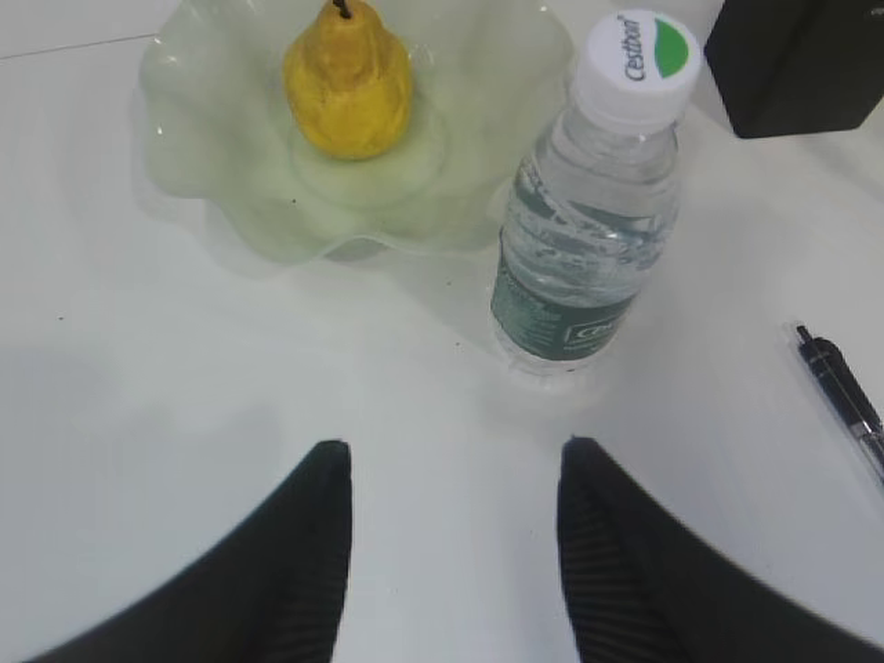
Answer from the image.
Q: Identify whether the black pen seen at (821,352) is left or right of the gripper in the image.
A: Right.
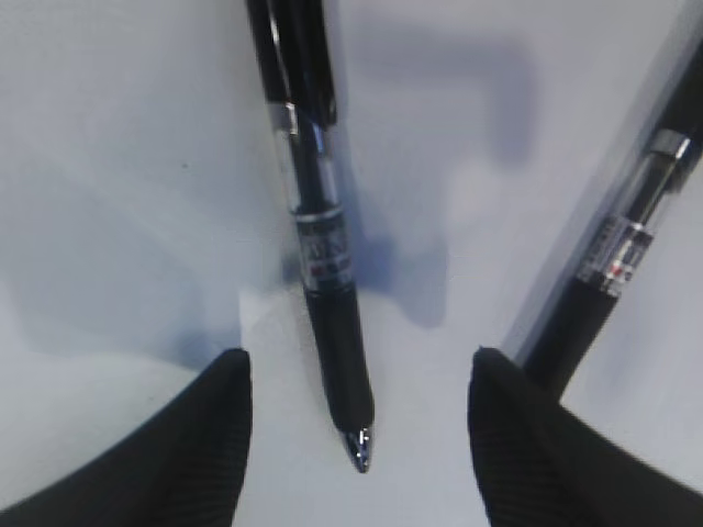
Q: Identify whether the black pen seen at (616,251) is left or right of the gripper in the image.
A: Right.
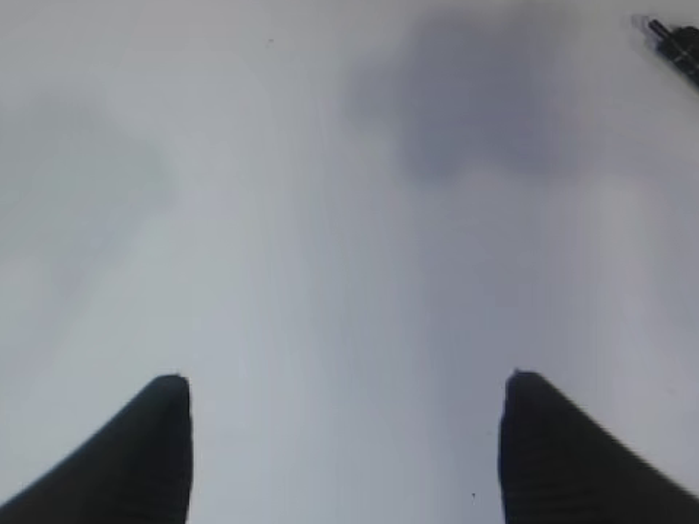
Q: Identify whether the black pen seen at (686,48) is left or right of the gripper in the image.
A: Right.
